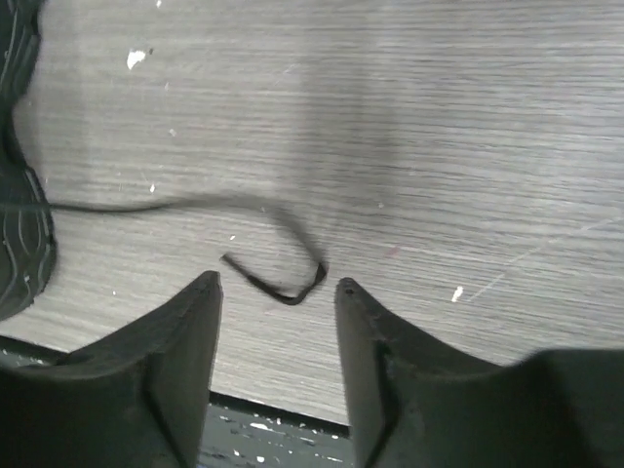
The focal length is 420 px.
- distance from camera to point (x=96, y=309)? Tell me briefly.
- The camera is separated from point (x=96, y=309) by 260 millimetres.
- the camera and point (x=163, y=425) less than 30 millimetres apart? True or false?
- false
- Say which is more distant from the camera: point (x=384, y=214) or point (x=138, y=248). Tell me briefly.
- Given point (x=384, y=214) and point (x=138, y=248), the farther one from the lens is point (x=138, y=248).
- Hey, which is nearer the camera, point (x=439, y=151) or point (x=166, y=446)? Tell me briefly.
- Measured from the camera, the closer of point (x=439, y=151) and point (x=166, y=446) is point (x=166, y=446).
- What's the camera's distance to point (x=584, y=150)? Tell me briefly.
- The range from the camera to point (x=584, y=150) is 164 millimetres.
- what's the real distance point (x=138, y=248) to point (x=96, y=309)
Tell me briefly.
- A straight line from point (x=138, y=248) to point (x=96, y=309) would be 63 millimetres long.
